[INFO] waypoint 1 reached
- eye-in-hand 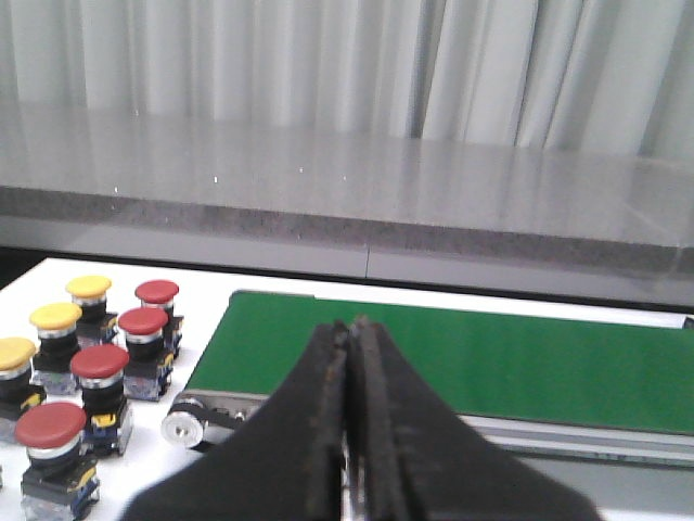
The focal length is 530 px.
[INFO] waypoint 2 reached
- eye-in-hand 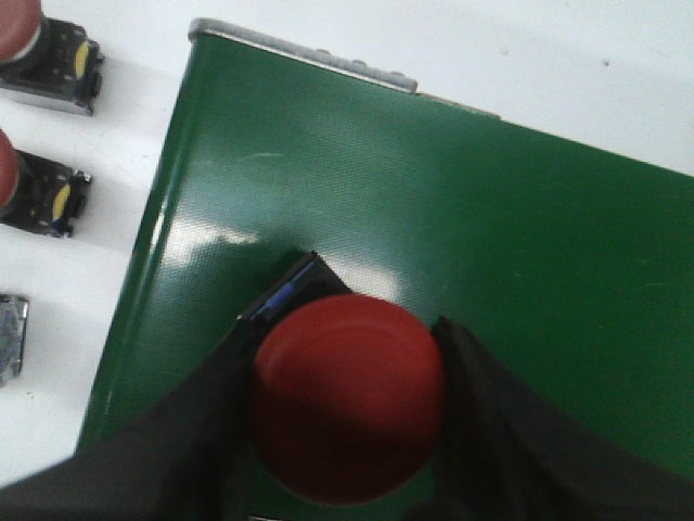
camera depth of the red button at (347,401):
10.4 centimetres
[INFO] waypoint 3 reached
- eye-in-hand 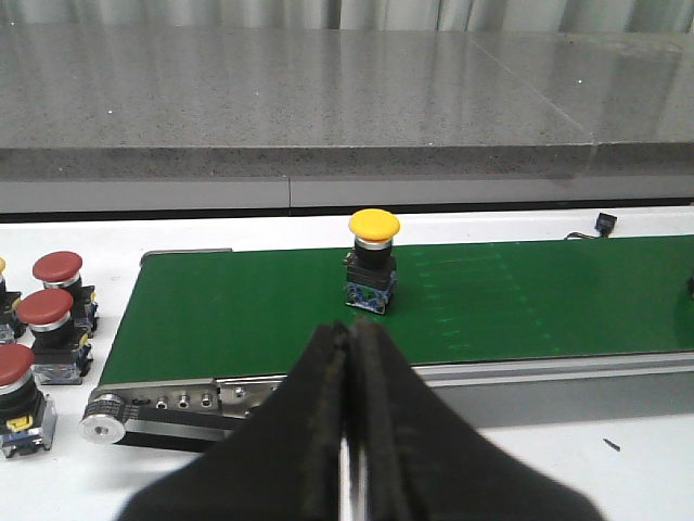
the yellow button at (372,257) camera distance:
39.3 centimetres
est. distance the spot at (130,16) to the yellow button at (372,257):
97.6 centimetres
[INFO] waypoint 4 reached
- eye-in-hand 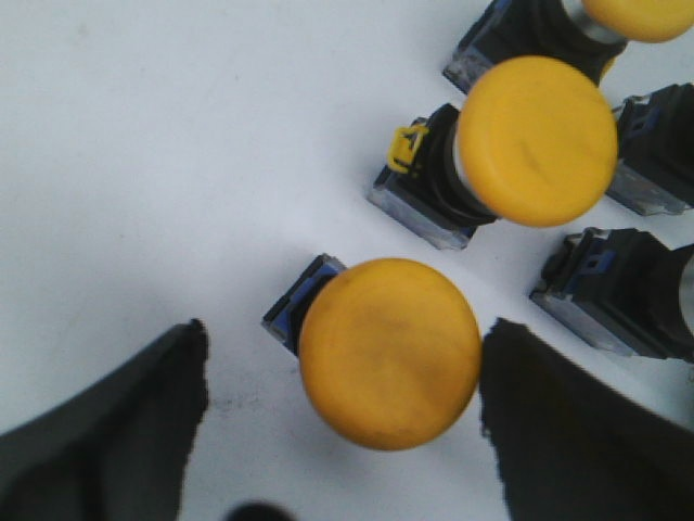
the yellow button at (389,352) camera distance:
10.5 centimetres
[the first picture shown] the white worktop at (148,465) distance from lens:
39.2 centimetres
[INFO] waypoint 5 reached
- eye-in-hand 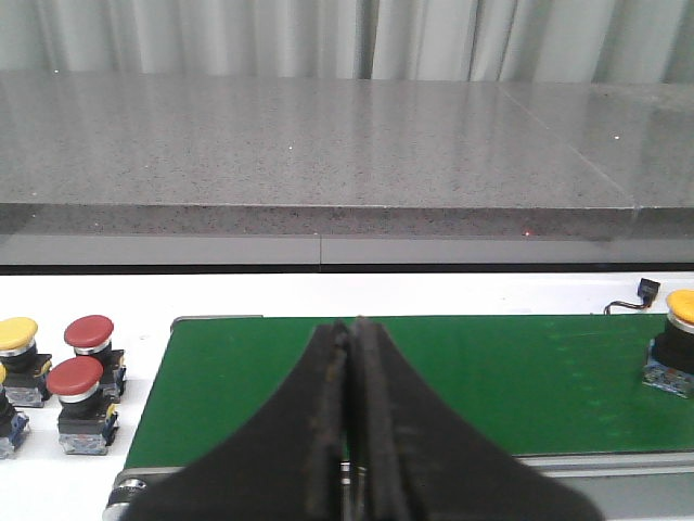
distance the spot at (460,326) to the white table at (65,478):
33.5 centimetres
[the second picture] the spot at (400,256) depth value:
18.4 centimetres
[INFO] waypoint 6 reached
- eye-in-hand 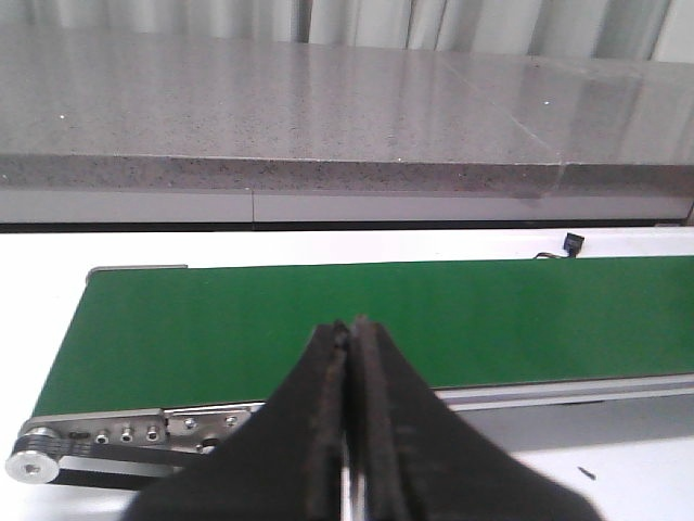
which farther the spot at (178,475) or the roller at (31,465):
the roller at (31,465)
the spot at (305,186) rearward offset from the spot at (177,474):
55.7 centimetres
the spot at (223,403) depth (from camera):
33.3 centimetres
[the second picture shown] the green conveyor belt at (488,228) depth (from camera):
18.8 centimetres
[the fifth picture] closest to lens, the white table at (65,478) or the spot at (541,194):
the white table at (65,478)
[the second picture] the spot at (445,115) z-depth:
18.8 centimetres
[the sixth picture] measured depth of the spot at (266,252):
60.9 centimetres
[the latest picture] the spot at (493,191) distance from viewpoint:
65.9 centimetres
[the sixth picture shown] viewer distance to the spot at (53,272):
54.5 centimetres
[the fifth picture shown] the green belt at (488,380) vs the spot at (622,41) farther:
the spot at (622,41)
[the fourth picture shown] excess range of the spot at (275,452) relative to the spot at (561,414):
8.3 centimetres
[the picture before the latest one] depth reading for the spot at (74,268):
64.7 centimetres
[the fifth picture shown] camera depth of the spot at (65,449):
42.0 centimetres
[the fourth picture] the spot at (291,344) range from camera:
15.4 centimetres
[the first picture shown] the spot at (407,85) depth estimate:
118.3 centimetres
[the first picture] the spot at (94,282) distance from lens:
48.9 centimetres
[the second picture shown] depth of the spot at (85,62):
20.9 centimetres
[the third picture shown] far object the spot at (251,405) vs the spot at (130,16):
the spot at (130,16)
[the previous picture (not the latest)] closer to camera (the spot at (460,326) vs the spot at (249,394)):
the spot at (249,394)
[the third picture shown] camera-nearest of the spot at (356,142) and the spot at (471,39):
the spot at (356,142)
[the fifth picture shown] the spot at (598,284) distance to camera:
65.5 centimetres
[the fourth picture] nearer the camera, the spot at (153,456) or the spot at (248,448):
the spot at (153,456)
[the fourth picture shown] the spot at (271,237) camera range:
17.6 centimetres
